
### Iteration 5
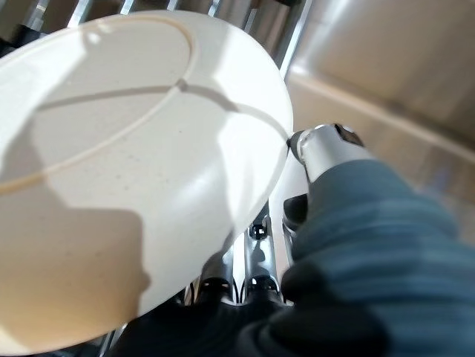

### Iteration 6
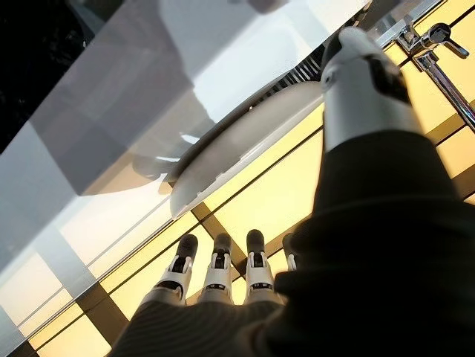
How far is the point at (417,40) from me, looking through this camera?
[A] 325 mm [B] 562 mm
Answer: [B] 562 mm
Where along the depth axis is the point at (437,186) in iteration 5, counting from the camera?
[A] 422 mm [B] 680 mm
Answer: [A] 422 mm
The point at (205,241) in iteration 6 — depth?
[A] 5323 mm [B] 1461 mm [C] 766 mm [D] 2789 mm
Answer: [C] 766 mm
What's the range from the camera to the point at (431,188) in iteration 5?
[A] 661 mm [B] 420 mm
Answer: [B] 420 mm
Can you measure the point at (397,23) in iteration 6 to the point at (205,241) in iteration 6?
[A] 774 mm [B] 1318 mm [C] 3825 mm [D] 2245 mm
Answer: [A] 774 mm
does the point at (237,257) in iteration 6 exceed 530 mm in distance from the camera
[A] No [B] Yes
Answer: [B] Yes
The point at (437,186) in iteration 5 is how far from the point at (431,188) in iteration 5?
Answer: 16 mm
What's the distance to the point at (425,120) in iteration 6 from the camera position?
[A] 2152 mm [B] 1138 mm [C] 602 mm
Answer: [C] 602 mm
